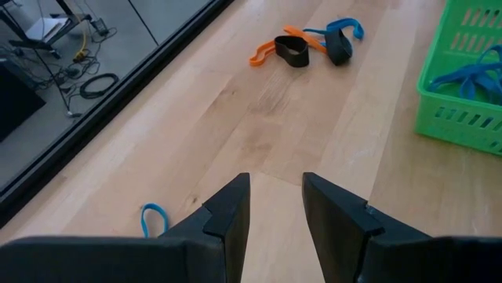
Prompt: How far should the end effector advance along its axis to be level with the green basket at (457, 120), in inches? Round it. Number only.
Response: 3

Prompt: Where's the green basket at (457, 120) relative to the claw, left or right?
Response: right

